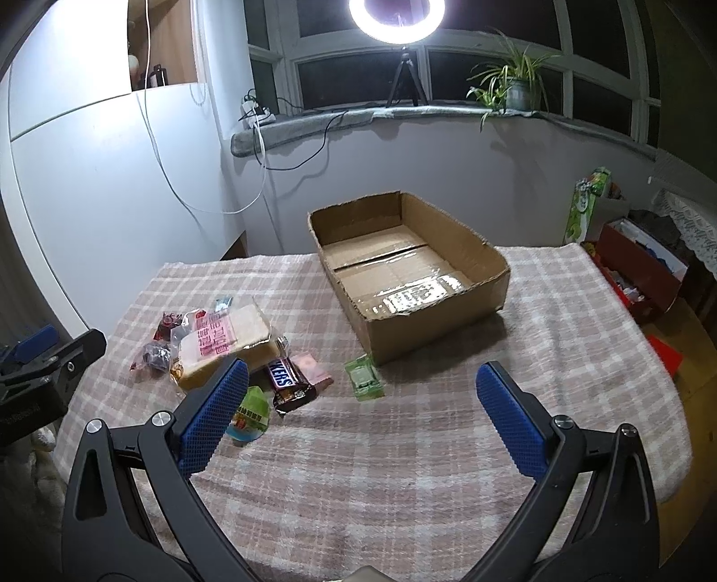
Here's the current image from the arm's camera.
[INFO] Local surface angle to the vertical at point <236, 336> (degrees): 85°
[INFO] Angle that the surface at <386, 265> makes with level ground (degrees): 5°
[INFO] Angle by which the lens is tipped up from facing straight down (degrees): 51°
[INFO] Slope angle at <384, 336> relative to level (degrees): 87°
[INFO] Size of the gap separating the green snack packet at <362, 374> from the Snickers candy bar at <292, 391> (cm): 3.4 cm
